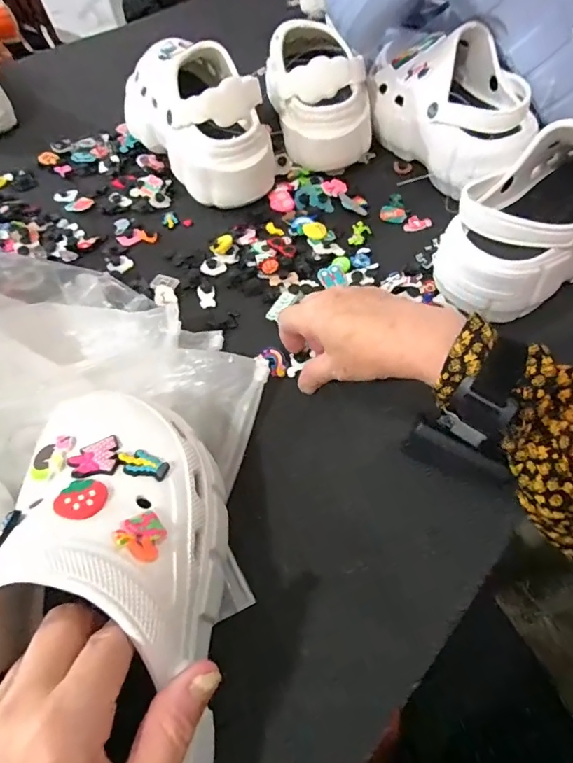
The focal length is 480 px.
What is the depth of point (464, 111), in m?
0.463
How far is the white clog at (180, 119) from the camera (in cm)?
54.0
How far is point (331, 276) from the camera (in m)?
0.458
